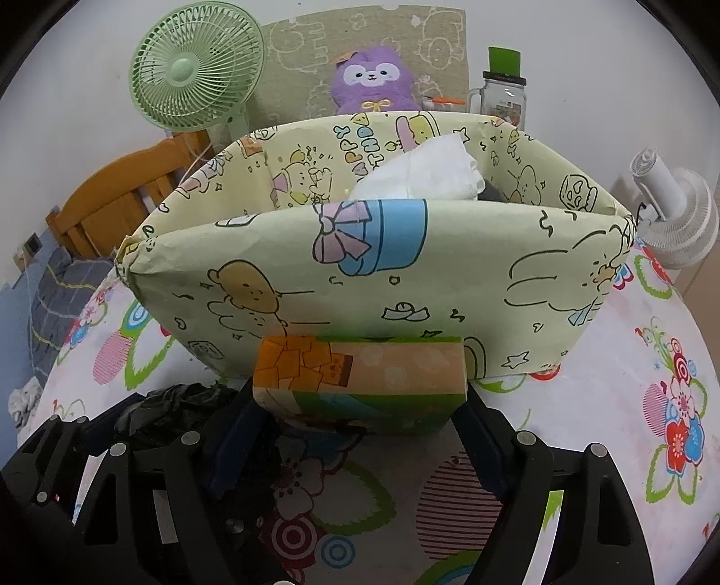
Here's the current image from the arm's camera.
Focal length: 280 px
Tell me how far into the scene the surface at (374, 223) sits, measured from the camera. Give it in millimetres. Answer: 63 mm or so.
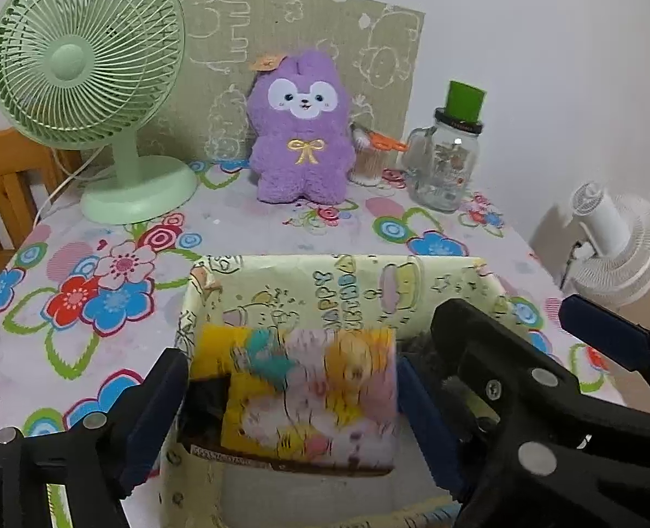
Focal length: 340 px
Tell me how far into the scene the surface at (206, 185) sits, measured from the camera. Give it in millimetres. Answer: 447 mm or so.
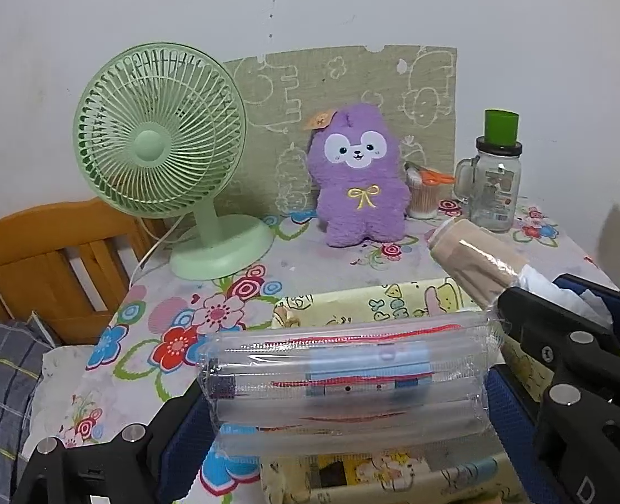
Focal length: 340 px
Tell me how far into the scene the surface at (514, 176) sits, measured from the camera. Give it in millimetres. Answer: 431 mm or so.
